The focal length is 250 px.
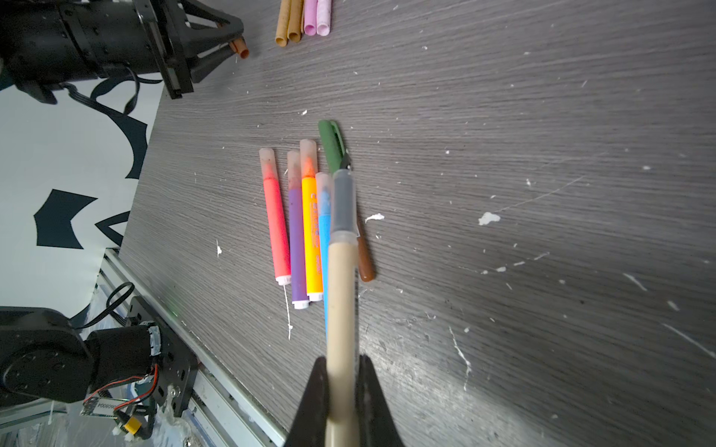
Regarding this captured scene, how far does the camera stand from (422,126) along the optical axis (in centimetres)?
18.1

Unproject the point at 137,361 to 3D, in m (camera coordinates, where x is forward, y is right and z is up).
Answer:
(0.293, -0.240, -0.148)

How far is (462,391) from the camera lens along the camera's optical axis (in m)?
0.143

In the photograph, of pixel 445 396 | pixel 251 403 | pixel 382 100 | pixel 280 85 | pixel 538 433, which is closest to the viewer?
pixel 538 433

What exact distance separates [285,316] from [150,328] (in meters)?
0.222

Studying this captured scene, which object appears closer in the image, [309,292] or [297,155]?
[309,292]

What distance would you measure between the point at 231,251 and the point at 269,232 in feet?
0.211

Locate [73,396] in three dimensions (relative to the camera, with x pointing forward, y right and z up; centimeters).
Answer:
(24.7, -26.6, -15.8)

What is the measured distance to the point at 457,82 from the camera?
0.173 m

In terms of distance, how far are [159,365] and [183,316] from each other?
0.192ft

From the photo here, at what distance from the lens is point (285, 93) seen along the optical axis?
10.81 inches

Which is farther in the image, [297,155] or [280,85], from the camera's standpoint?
[280,85]

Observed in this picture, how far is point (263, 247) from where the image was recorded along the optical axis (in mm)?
256

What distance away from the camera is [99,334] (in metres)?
0.282

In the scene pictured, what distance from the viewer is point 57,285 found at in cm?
47.6

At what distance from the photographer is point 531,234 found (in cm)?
13.7

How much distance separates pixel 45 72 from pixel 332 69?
254mm
